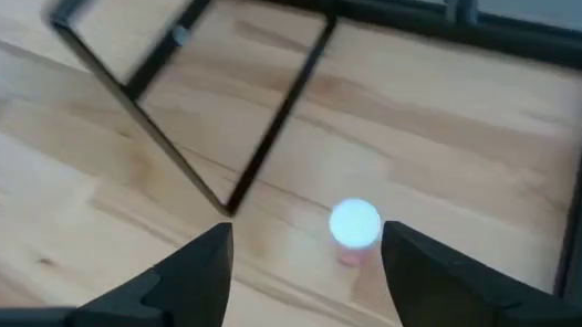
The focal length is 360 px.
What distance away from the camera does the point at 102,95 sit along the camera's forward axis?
33.2 cm

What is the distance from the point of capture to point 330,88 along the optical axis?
30.0 centimetres

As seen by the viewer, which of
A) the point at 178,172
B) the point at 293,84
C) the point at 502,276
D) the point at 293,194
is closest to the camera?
the point at 502,276

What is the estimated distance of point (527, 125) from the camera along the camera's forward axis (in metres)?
0.262

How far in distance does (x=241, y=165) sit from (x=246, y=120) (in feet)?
0.134

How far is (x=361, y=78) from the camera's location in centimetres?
30.0

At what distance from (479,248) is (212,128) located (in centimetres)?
21.4

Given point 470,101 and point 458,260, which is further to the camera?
point 470,101

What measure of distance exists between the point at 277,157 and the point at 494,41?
0.631ft

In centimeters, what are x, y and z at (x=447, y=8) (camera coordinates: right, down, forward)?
(12.4, -12.3, 29.2)

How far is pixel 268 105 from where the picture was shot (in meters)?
0.301

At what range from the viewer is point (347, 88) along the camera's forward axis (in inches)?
11.70

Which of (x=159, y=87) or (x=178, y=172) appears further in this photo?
(x=159, y=87)

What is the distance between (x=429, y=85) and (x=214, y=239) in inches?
9.84

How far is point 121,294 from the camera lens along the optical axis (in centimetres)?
6.1

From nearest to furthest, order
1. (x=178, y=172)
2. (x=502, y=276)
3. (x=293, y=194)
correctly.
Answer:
1. (x=502, y=276)
2. (x=293, y=194)
3. (x=178, y=172)

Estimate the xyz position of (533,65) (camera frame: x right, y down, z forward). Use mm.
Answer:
(186, -75, 283)

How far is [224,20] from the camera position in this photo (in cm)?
35.4

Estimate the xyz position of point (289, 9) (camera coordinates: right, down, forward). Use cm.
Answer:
(-0.2, -14.8, 34.8)

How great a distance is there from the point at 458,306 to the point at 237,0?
1.190 feet

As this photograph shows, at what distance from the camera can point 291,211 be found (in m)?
0.256

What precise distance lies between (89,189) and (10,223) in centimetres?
7.1
